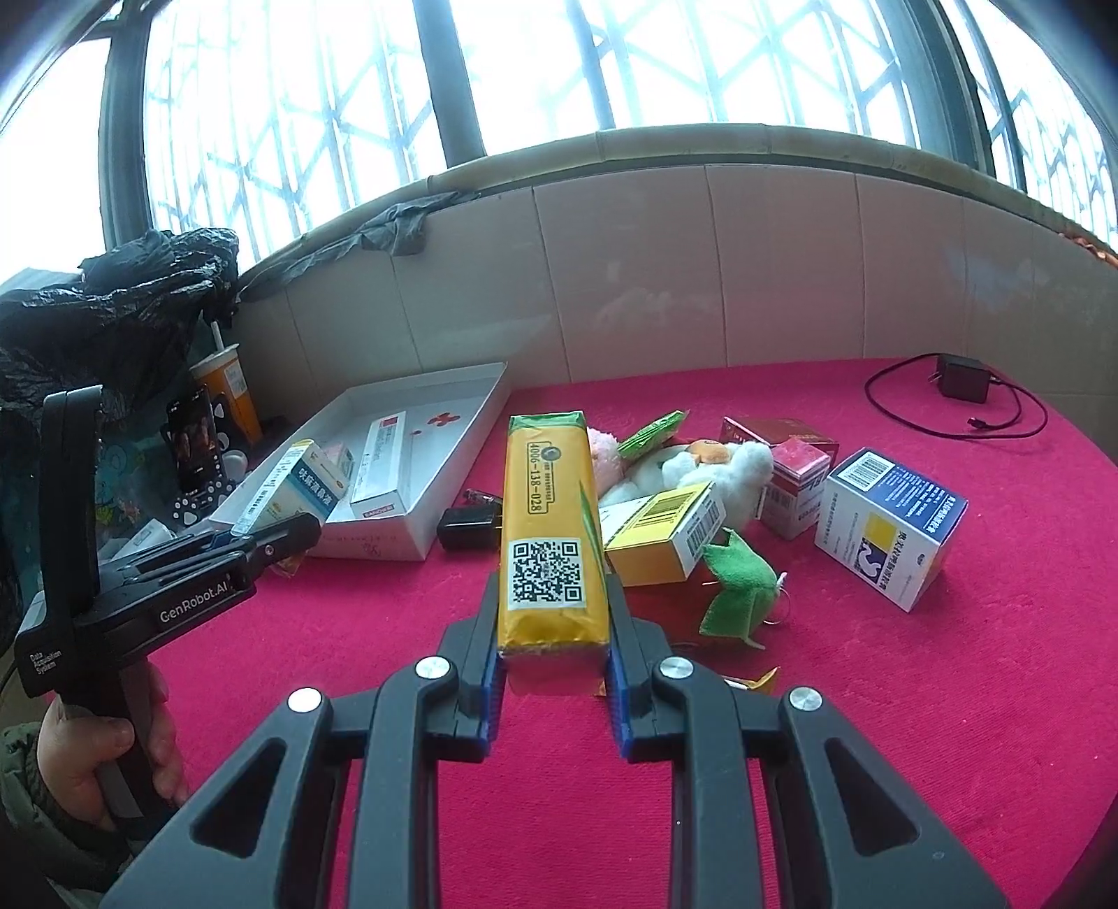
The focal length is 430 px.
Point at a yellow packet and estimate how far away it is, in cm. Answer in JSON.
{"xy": [553, 619], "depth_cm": 8.8}
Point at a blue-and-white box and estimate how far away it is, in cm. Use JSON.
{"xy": [887, 522], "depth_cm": 16.9}
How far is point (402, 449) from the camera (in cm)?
38.9
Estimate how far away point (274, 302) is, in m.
0.524
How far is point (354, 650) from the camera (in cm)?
23.2
